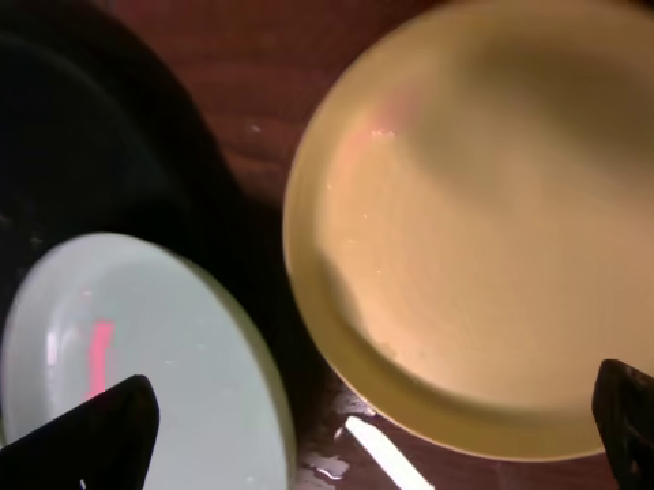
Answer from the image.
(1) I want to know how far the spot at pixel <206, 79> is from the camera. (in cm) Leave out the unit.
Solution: 21.7
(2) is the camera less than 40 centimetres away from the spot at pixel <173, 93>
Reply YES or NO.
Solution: YES
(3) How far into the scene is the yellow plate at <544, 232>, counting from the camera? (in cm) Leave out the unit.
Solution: 17.9
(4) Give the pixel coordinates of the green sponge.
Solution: not found
